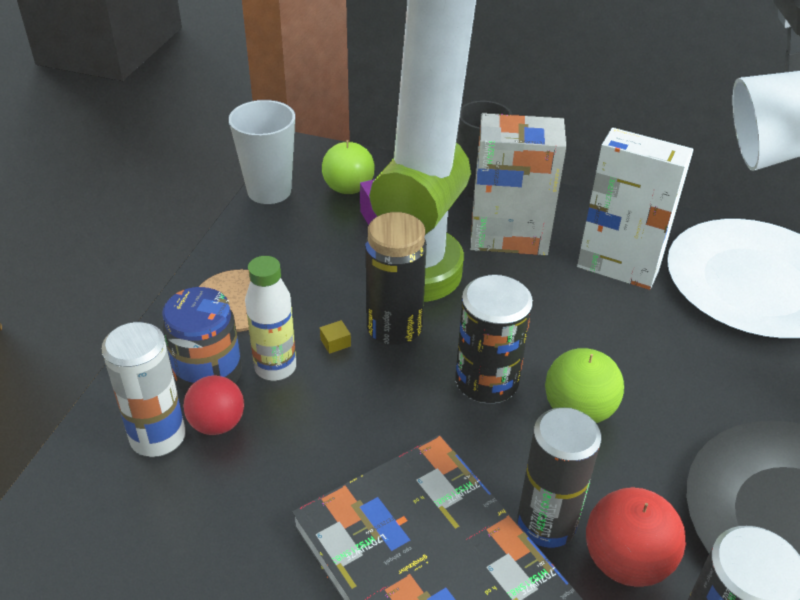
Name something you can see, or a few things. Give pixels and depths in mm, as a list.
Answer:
- box (632,206): 972 mm

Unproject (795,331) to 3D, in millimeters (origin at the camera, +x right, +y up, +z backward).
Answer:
(430, -34, -966)

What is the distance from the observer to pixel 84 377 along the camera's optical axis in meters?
2.05

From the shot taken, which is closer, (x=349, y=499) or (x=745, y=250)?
(x=349, y=499)

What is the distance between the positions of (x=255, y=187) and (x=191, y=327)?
33.0cm

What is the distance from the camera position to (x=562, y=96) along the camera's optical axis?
4.649ft

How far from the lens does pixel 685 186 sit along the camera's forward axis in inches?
57.26

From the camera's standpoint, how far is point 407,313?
36.38 inches

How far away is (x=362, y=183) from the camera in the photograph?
110.0 cm

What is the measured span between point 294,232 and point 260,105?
167 millimetres

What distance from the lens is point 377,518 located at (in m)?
0.77

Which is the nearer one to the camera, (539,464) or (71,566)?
(539,464)

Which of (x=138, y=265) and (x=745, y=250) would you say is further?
(x=138, y=265)

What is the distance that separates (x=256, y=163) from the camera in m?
1.09

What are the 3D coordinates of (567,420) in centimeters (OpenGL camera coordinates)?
(13.5, -9.7, -71.4)

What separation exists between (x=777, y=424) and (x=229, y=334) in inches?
21.30

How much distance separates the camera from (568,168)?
4.922 feet

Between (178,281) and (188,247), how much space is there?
55.62 inches
